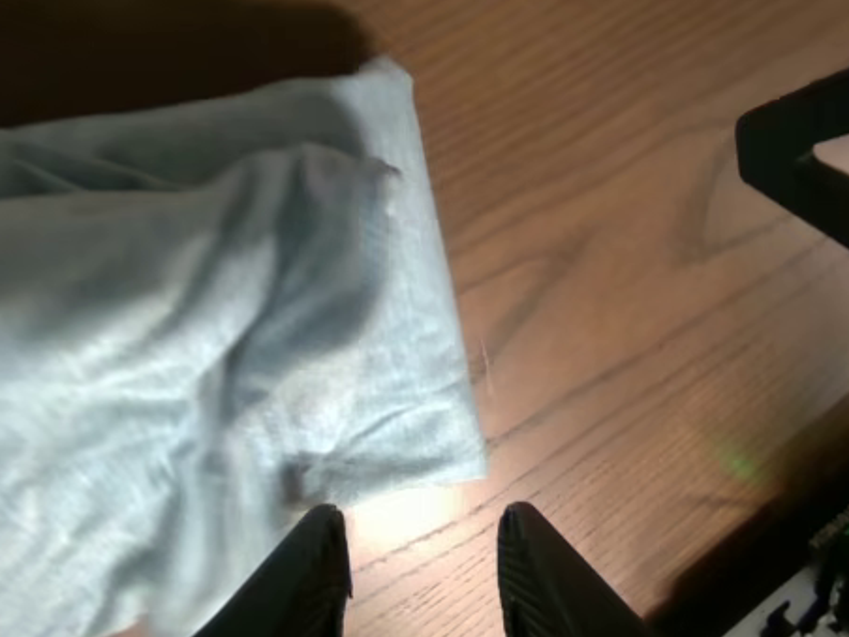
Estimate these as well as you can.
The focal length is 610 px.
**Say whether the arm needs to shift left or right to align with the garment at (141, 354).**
Left.

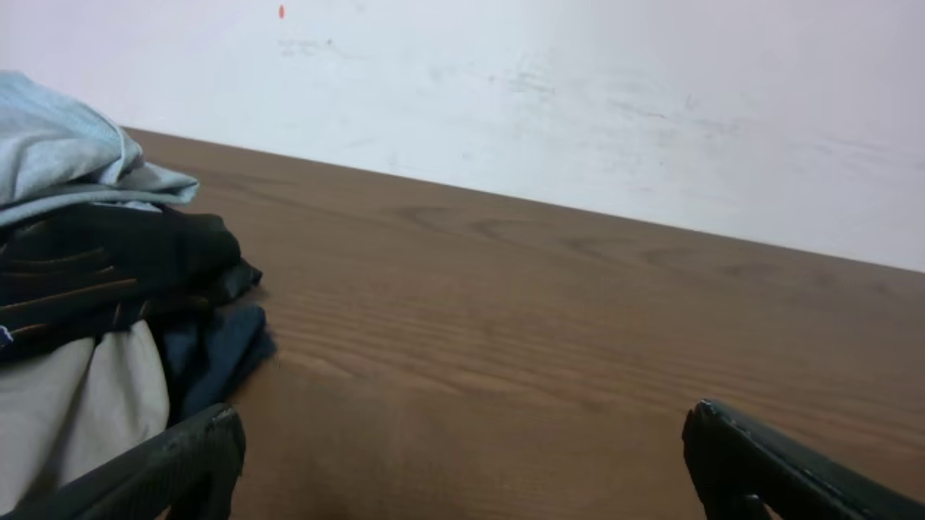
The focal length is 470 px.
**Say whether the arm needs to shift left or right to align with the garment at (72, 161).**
Left.

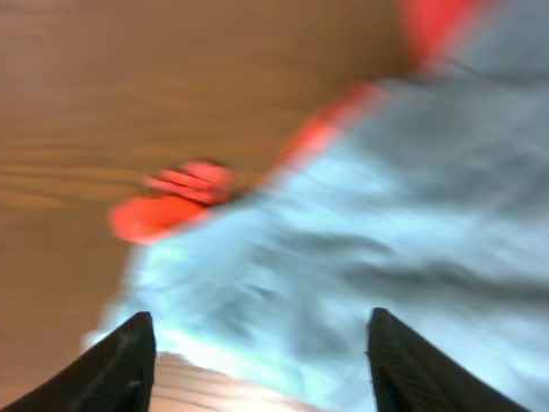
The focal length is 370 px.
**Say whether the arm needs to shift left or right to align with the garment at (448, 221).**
Right.

